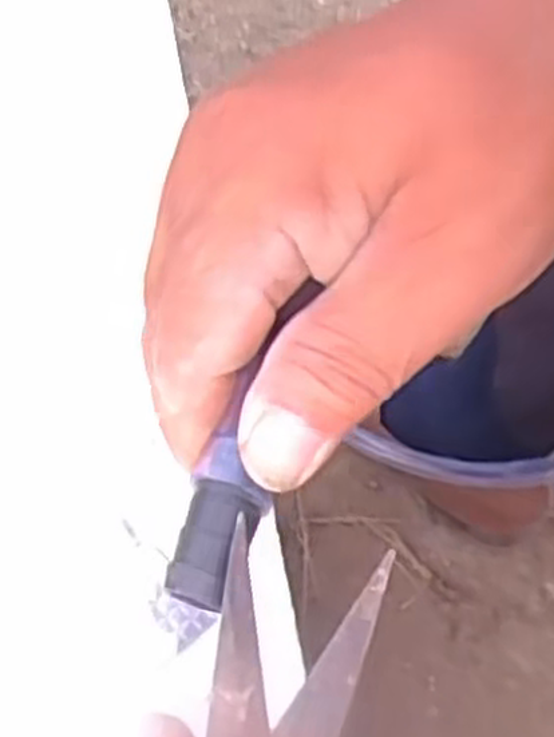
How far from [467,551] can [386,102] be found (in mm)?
571

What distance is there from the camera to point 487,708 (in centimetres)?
66.2

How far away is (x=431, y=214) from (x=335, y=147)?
2.3cm

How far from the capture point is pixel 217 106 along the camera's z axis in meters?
0.202

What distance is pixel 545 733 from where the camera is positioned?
659mm

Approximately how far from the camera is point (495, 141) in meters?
0.191

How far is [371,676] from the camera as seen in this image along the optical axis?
0.655 m

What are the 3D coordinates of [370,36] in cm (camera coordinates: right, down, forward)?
(1.9, -6.8, 19.8)

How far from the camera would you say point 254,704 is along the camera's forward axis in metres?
0.187

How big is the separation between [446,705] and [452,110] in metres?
0.541

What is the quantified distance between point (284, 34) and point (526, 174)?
84.4cm

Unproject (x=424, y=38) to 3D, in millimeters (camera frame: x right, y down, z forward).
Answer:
(30, -67, 195)

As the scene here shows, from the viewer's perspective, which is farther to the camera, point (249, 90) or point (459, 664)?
point (459, 664)

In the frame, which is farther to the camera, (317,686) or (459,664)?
(459,664)

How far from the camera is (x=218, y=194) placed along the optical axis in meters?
0.194

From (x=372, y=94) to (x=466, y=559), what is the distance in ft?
1.873

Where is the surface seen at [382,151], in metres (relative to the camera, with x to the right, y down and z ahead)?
(0.020, -0.042, 0.188)

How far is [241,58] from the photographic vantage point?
953 mm

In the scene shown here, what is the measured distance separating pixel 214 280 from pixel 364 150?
3.9 cm

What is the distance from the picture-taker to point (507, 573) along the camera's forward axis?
2.351ft
